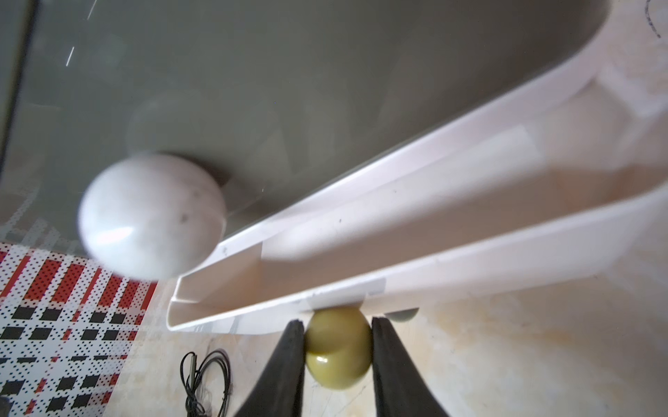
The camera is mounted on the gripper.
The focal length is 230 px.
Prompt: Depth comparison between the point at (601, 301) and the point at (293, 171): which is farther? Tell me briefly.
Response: Farther: the point at (601, 301)

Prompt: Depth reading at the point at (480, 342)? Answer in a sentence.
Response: I'd estimate 0.152m.

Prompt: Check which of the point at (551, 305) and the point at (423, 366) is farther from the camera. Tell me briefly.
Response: The point at (423, 366).

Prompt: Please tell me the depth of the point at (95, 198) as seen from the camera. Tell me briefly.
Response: 0.048m, roughly.

